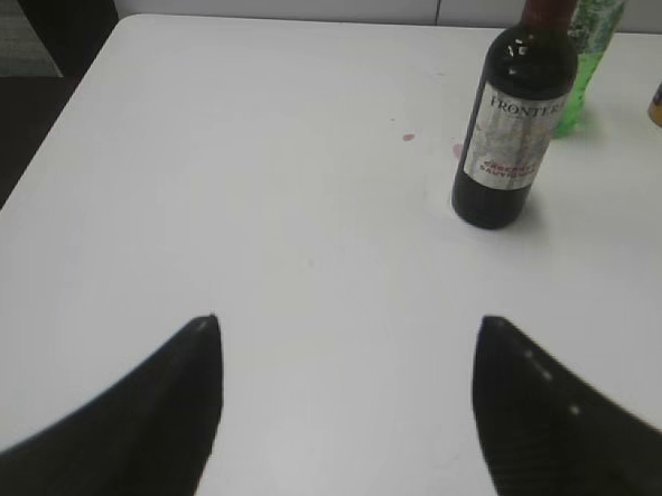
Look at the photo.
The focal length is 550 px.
In this image, the bottle seen at 531,59 sits on the gripper's right.
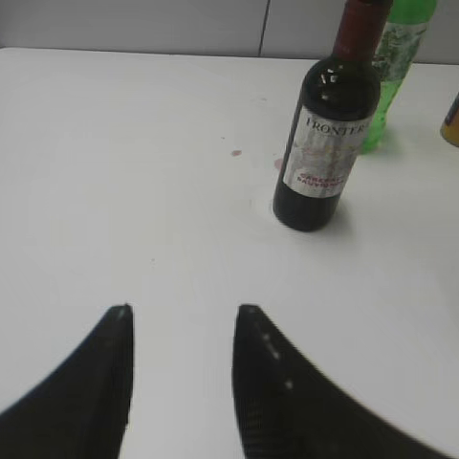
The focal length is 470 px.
In this image, the bottle seen at 340,86 sits on the gripper's right.
